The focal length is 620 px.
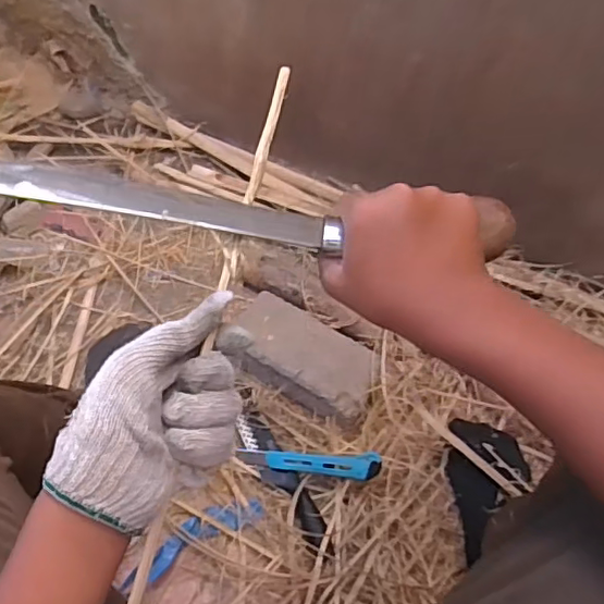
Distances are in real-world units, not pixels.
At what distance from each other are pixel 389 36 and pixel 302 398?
0.493m

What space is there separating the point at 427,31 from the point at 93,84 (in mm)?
652

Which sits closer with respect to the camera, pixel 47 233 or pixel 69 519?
pixel 69 519

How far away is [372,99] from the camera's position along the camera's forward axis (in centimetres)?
93.9

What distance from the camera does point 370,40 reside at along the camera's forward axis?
2.806 feet

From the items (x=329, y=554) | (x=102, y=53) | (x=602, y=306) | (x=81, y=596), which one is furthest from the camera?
(x=102, y=53)

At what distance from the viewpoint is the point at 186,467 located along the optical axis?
389mm

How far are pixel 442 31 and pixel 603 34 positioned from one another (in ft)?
0.561

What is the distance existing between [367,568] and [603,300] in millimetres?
499

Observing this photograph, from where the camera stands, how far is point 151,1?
0.963 meters

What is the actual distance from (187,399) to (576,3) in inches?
24.52

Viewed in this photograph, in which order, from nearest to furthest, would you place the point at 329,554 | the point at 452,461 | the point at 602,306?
the point at 329,554, the point at 452,461, the point at 602,306

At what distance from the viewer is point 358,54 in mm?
880

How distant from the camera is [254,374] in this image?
886 mm

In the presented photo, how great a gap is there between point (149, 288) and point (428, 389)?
1.448 feet

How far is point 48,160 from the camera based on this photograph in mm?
1017

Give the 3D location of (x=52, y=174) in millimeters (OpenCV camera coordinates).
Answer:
(-180, -92, 428)

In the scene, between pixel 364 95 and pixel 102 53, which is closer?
pixel 364 95

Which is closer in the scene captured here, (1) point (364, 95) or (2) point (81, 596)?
(2) point (81, 596)

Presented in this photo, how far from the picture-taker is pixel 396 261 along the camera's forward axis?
406 millimetres

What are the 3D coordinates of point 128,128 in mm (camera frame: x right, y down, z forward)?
(-324, -321, 1124)

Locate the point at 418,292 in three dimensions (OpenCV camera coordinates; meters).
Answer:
(0.071, -0.006, 0.402)

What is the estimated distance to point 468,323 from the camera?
38.7cm
